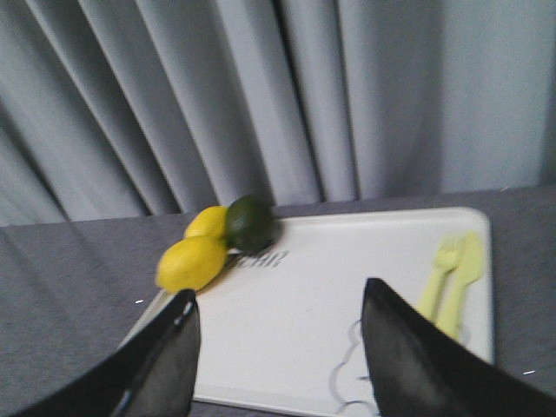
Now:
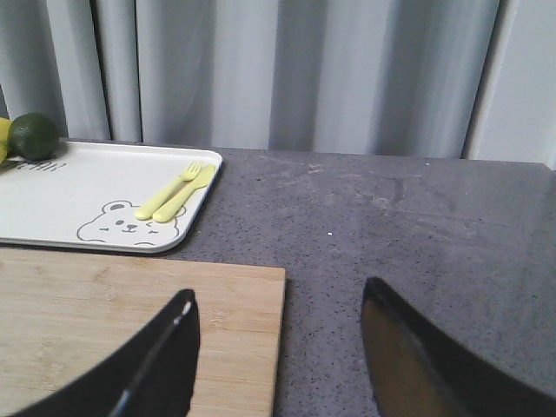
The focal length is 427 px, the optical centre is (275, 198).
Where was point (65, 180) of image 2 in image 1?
[294, 279]
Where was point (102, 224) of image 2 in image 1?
[360, 368]
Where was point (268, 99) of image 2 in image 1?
[537, 117]
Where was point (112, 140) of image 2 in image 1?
[325, 202]
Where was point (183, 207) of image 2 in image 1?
[462, 325]
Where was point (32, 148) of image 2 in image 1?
[251, 243]
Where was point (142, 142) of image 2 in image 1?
[360, 200]
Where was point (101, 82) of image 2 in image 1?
[304, 141]
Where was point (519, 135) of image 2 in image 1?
out of view
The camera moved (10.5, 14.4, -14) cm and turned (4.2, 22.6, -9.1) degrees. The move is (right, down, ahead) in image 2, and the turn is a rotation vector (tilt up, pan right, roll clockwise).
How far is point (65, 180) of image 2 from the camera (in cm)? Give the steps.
Same point in image 1: (294, 279)
Lens distortion: small
With the camera's turn undone = (294, 279) rotated by (-4.2, -22.6, 9.1) degrees = (101, 307)
Disparity in y = 307 - 180 = 127 px
Pixels from centre = 307 - 198 = 109 px
Depth = (focal length · move down - pixels from centre · move ahead) / disparity = (427 · 14.4 - 109 · (-14)) / 127 = (6148.8 - (-1526)) / 127 = 7674.8 / 127 = 60.4 cm
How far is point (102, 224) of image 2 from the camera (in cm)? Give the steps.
Same point in image 1: (360, 368)
Lens distortion: small
With the camera's turn undone = (360, 368) rotated by (-4.2, -22.6, 9.1) degrees = (158, 406)
Disparity in y = 406 - 224 = 182 px
Pixels from centre = 406 - 198 = 208 px
Depth = (focal length · move down - pixels from centre · move ahead) / disparity = (427 · 14.4 - 208 · (-14)) / 182 = (6148.8 - (-2912)) / 182 = 9060.8 / 182 = 49.8 cm
